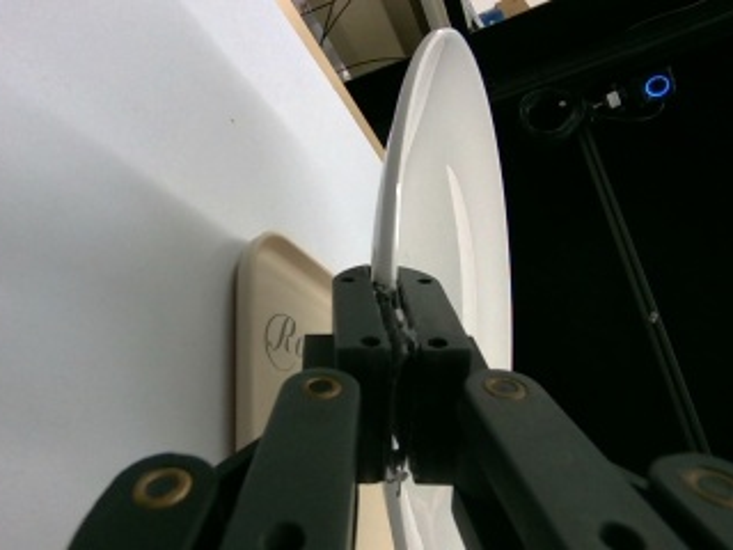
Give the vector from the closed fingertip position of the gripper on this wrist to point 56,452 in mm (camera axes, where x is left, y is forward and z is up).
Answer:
(85, 11, -40)

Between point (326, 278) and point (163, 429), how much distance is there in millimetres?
160

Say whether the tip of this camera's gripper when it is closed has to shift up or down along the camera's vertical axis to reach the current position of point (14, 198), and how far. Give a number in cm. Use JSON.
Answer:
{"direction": "up", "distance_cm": 2.7}

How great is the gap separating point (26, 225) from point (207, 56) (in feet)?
0.508

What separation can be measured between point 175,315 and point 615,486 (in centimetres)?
16.0

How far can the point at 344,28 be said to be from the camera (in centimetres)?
115.3

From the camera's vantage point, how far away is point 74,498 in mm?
126

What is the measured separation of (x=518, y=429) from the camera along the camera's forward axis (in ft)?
0.208

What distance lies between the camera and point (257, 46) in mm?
315

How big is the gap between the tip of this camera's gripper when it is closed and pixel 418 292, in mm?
8

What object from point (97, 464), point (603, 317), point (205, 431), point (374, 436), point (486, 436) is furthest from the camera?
point (603, 317)

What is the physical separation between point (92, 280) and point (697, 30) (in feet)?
3.173

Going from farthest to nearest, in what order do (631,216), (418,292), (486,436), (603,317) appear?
(603,317), (631,216), (418,292), (486,436)

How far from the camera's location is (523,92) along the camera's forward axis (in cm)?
90.6

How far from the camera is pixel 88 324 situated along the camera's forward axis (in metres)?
0.143

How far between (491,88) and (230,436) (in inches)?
35.18

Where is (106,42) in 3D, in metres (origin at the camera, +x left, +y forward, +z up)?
(0.098, 0.180, 0.087)

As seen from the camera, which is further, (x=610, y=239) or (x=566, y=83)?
(x=610, y=239)

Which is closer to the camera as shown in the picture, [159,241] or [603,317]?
[159,241]

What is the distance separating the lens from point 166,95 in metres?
0.207

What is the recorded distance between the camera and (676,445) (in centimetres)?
117.4

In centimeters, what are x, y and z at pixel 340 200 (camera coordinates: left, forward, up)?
(2.2, 39.8, 6.0)

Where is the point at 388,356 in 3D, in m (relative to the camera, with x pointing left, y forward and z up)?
(-0.003, 0.083, -0.014)

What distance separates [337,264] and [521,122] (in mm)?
699

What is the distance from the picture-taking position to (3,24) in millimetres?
139

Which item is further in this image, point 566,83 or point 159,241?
point 566,83

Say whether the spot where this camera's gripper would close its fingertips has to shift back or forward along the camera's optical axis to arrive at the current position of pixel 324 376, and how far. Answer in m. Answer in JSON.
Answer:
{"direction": "back", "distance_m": 0.038}
